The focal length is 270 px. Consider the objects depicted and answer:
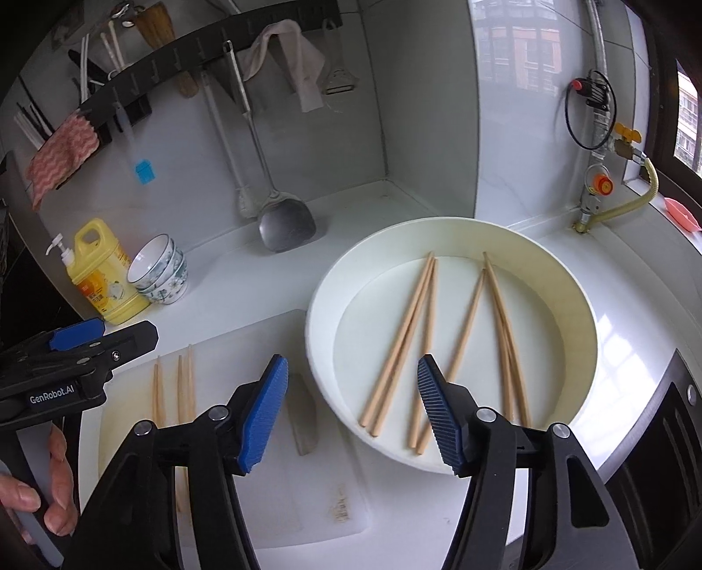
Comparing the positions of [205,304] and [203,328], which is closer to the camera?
[203,328]

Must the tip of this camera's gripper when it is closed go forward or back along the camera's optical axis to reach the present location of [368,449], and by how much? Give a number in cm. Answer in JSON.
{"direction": "forward", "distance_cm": 9.3}

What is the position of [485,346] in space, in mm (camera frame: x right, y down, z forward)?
(137, 49, 251)

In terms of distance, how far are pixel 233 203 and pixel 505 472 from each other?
530mm

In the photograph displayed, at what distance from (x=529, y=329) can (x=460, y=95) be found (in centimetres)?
27.6

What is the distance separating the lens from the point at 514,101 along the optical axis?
210mm

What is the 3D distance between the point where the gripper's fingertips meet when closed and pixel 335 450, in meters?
0.142

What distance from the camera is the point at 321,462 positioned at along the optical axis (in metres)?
0.216

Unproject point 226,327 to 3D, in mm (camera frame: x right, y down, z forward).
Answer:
(-183, 42, 362)

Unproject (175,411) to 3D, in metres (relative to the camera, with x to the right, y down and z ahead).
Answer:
(-0.221, 0.141, 0.263)

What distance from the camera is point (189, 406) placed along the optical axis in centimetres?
26.6

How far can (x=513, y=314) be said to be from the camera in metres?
0.270

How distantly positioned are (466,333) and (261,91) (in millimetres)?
446

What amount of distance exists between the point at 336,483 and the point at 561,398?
227 mm

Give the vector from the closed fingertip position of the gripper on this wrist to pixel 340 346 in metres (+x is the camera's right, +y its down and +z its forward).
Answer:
(-0.014, 0.014, 0.155)

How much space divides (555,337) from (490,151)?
0.746ft

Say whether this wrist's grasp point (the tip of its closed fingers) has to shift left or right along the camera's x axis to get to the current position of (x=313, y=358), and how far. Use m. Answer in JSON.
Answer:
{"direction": "left", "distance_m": 0.033}

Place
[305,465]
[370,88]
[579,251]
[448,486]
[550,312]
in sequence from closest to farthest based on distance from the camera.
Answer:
[448,486]
[305,465]
[550,312]
[579,251]
[370,88]

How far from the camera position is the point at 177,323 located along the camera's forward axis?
0.389m

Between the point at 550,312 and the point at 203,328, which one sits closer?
the point at 550,312

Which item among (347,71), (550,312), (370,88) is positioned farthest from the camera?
(370,88)

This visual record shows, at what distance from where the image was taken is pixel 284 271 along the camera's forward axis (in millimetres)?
425

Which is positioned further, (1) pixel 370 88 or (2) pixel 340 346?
(1) pixel 370 88

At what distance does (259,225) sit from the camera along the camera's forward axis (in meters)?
0.419

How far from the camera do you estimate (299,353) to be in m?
0.304

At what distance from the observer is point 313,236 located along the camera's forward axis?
47.8 centimetres

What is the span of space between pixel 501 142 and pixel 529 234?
174 millimetres
